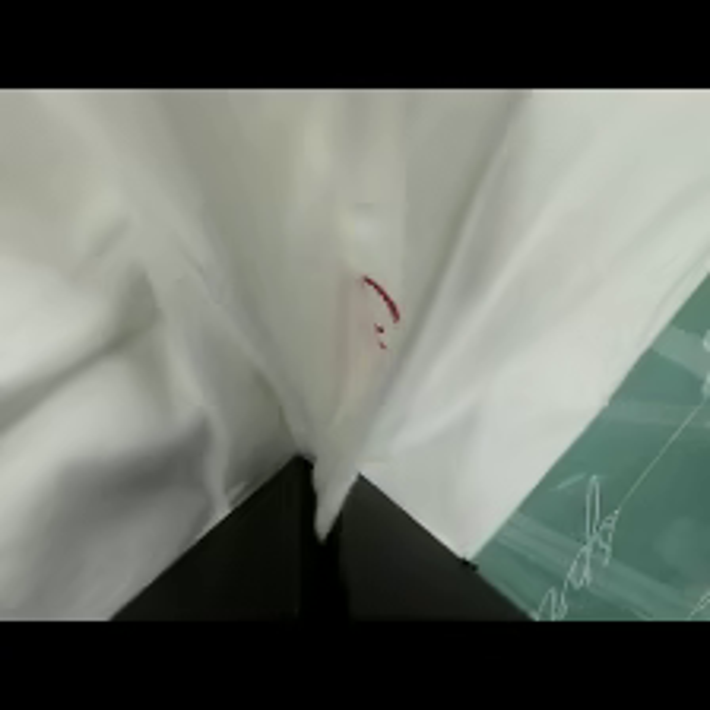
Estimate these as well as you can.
A string stretched from the spot at pixel (575, 565) to the spot at pixel (695, 442) would measure 7.9 cm.
The distance between the camera and the spot at pixel (686, 572) comes out to 33.4 cm.
Relative to the camera, the spot at pixel (695, 584) sits at a depth of 34.3 cm.
Relative to the camera, the spot at pixel (695, 442) sits at a depth of 30.8 cm.
